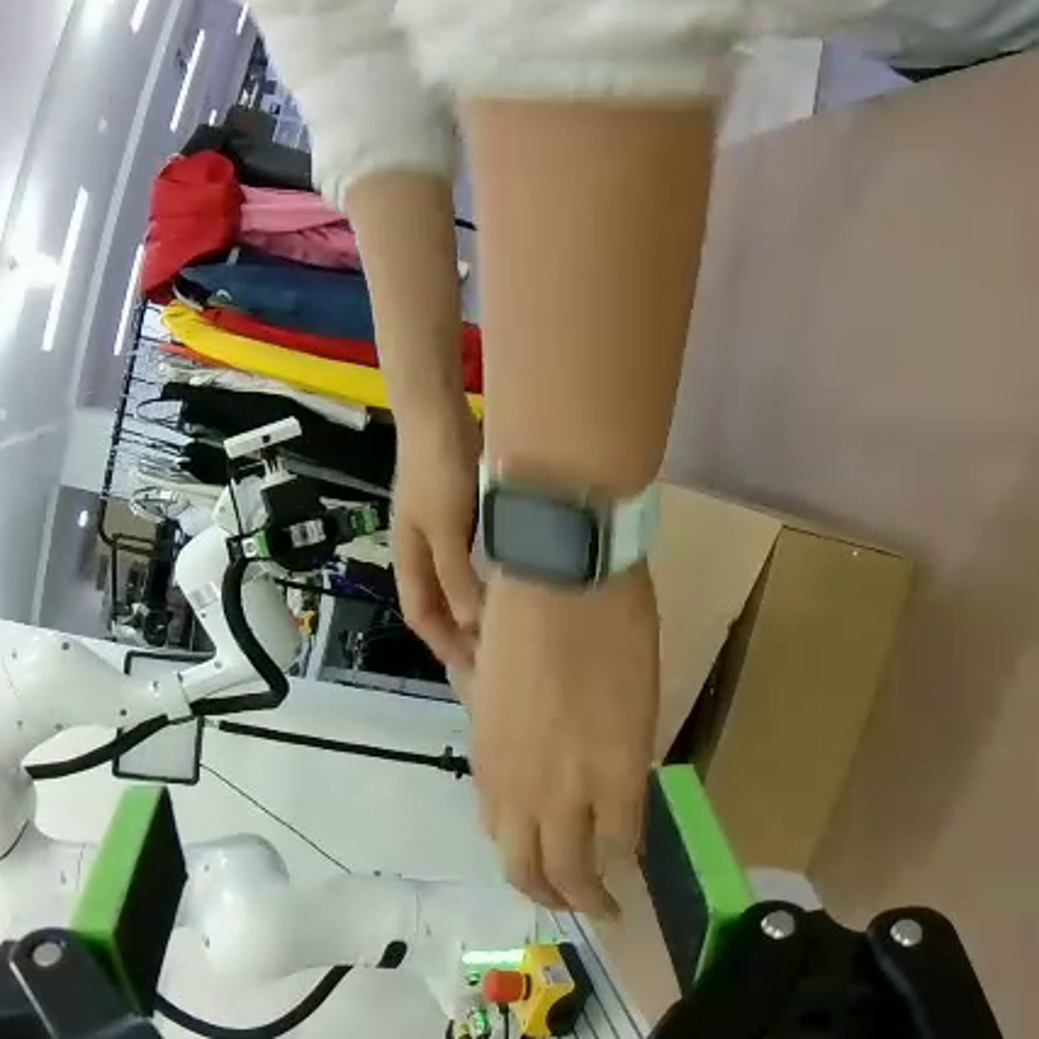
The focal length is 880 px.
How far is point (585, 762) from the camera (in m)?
0.320
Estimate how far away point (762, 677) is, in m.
0.364
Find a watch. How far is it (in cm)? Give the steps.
Position in the image: (548, 536)
Edge pixels: (559, 586), (569, 494)
Size in pixels = sqrt((569 - 559)^2 + (586 - 494)^2) = 93 px
Actual size ≈ 3.2 cm
Distance = focal length * actual size / size in pixels = 880 * 3.2 / 93 = 30.3 cm
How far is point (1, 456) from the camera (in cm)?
470.2
